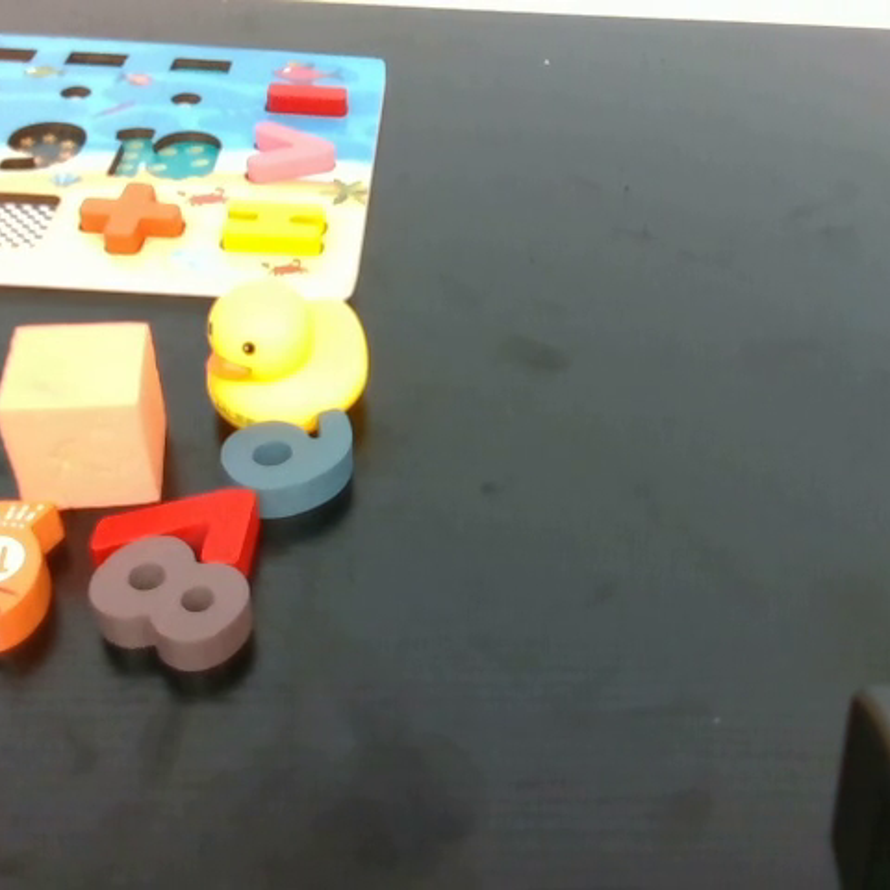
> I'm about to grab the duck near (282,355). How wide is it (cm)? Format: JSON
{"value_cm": 4.1}
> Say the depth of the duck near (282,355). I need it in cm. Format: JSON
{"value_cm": 28.4}
